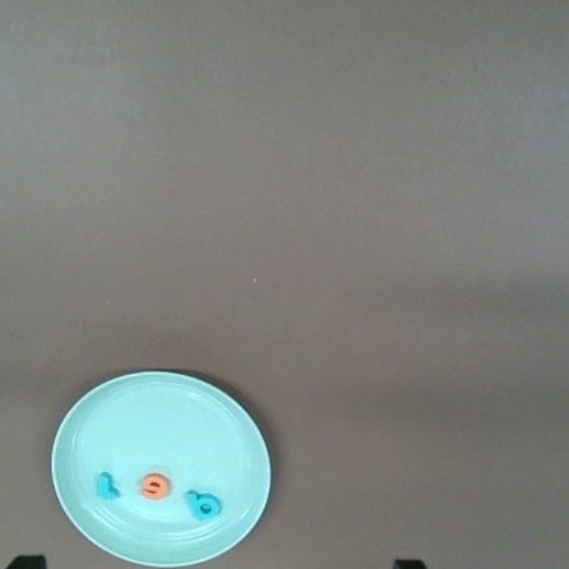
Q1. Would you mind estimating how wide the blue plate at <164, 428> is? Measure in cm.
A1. 19.7

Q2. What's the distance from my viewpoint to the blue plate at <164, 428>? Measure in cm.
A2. 53.9

